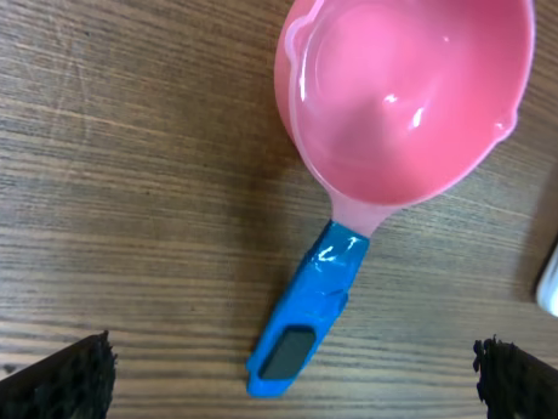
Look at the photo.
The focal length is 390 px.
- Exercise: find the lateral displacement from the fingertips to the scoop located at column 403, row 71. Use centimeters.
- Right by 3.4 cm
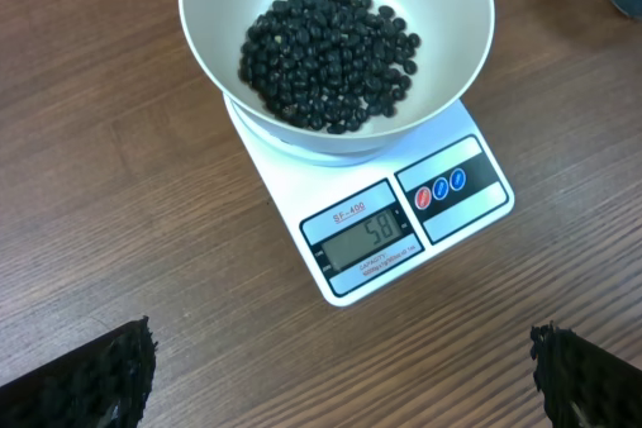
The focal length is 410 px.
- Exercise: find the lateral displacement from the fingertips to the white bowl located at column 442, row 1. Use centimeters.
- Right by 5.7 cm
